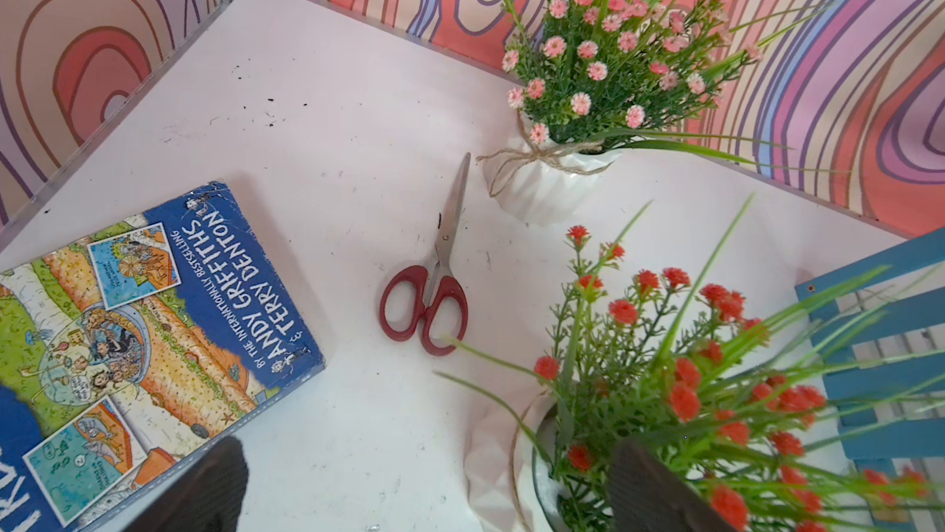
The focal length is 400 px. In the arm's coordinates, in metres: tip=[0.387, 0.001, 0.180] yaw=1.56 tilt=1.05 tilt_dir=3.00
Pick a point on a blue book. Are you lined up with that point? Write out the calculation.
Blue book: at (64, 344)
Spot straight below the gripper: (354, 486)
Offset right in the picture ≈ -0.160 m
Offset up in the picture ≈ 0.058 m
Picture right, in the arm's axes = (cos(yaw), sin(yaw)) = (cos(1.56), sin(1.56)) = (0.011, 1.000)
Picture up, in the arm's axes = (-sin(yaw), cos(yaw)) = (-1.000, 0.011)
Move = offset right · picture right + offset up · picture up = -0.160 · (0.011, 1.000) + 0.058 · (-1.000, 0.011) = (-0.060, -0.159) m
New position = tip + move = (0.387, 0.001) + (-0.060, -0.159) = (0.327, -0.158) m
Distance to move = √((-0.060)² + (-0.159)²) = 0.170 m
Lined up (within 0.02 m)? 0.170 ≥ 0.02, so no
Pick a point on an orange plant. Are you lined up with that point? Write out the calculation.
Orange plant: at (684, 407)
Spot straight below the gripper: (354, 486)
Offset right in the picture ≈ 0.079 m
Offset up in the picture ≈ 0.014 m
Picture right, in the arm's axes = (cos(yaw), sin(yaw)) = (cos(1.56), sin(1.56)) = (0.011, 1.000)
Picture up, in the arm's axes = (-sin(yaw), cos(yaw)) = (-1.000, 0.011)
Move = offset right · picture right + offset up · picture up = 0.079 · (0.011, 1.000) + 0.014 · (-1.000, 0.011) = (-0.013, 0.079) m
New position = tip + move = (0.387, 0.001) + (-0.013, 0.079) = (0.374, 0.080) m
Distance to move = √((-0.013)² + 0.079²) = 0.080 m
Lined up (within 0.02 m)? 0.080 ≥ 0.02, so no
